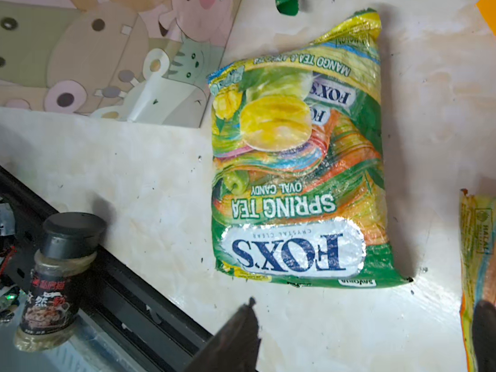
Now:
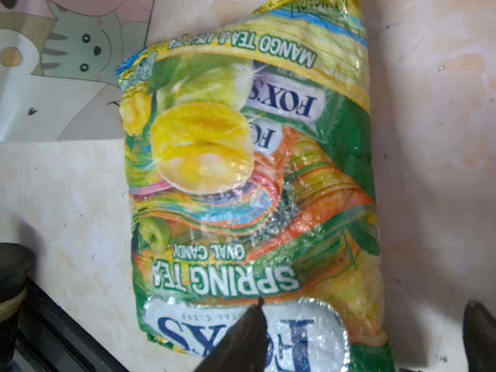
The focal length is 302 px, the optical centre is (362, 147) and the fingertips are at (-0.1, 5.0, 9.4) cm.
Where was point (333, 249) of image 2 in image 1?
[358, 182]
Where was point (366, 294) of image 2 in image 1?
[377, 211]
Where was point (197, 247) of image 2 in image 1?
[269, 186]
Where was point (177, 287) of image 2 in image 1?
[251, 215]
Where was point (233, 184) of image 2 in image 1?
[297, 144]
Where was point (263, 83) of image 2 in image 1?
[319, 84]
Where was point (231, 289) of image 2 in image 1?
[291, 211]
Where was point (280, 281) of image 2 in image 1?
[323, 204]
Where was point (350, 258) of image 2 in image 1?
[367, 189]
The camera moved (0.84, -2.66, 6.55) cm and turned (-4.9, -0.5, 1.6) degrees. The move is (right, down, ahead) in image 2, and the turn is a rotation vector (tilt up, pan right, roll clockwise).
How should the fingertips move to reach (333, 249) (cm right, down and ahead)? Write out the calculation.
Match in image 1: (358, 182)
Lens distortion: small
With the camera's turn undone = (358, 182) rotated by (4.9, 0.5, -1.6) degrees = (361, 156)
Disparity in y = 156 - 249 = -93 px
Pixels from centre = 156 - 147 = 9 px
Depth = (focal length * move down - pixels from centre * move ahead) / disparity = (302 * (-2.66) - 9 * 6.55) / (-93) = (-803.32 - 58.95) / (-93) = -862.27 / (-93) = 9.3 cm
Right of the camera: about -0.9 cm
Down from the camera: about 2.9 cm
Offset = (right, down, depth) - fingertips = (-0.9, 2.9, 9.3) - (-0.1, 5.0, 9.4) = (-0.8, -2.1, -0.1) cm
Between the fingers? no
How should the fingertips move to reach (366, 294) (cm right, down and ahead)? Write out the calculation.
Match in image 1: (377, 211)
Lens distortion: small
With the camera's turn undone = (377, 211) rotated by (4.9, 0.5, -1.6) degrees = (381, 184)
Disparity in y = 184 - 294 = -110 px
Pixels from centre = 184 - 147 = 37 px
Depth = (focal length * move down - pixels from centre * move ahead) / disparity = (302 * (-2.66) - 37 * 6.55) / (-110) = (-803.32 - 242.35) / (-110) = -1045.67 / (-110) = 9.5 cm
Right of the camera: about 0.1 cm
Down from the camera: about 4.3 cm
Offset = (right, down, depth) - fingertips = (0.1, 4.3, 9.5) - (-0.1, 5.0, 9.4) = (0.2, -0.7, 0.1) cm
Between the fingers? yes
